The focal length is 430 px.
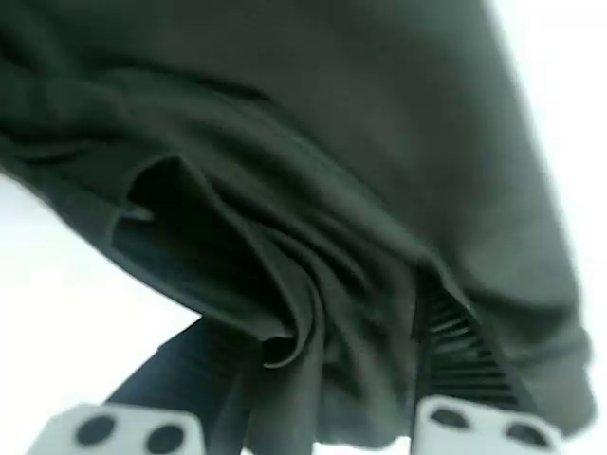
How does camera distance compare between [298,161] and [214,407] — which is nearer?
[214,407]

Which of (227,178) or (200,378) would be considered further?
(227,178)

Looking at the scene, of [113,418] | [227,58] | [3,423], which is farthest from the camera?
[3,423]

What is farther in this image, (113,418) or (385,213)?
(385,213)

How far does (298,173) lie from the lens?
0.12 m

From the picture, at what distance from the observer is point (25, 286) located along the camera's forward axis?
6.13 inches

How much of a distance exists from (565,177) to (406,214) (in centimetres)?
5.0

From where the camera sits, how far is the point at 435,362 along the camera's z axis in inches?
3.60

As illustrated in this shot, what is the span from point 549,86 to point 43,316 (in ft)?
0.61

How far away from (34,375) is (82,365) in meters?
0.02

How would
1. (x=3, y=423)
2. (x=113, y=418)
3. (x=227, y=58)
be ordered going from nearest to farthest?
(x=113, y=418)
(x=227, y=58)
(x=3, y=423)

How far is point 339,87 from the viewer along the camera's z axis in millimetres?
113

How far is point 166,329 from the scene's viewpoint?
0.533 ft

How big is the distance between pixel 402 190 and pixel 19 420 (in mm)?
194

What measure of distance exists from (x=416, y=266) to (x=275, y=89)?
0.214 feet

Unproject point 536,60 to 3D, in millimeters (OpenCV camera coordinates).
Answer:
(60, -45, 115)

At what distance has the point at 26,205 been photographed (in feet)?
0.47

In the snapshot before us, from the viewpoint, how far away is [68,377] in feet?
0.57

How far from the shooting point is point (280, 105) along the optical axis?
0.384 ft

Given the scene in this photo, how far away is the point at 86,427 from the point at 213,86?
0.283ft

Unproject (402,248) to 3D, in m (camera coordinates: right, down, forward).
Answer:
(0.027, 0.006, 0.127)

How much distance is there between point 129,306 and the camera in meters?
0.16

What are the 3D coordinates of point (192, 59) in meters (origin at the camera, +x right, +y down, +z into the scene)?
(-0.032, -0.045, 0.114)
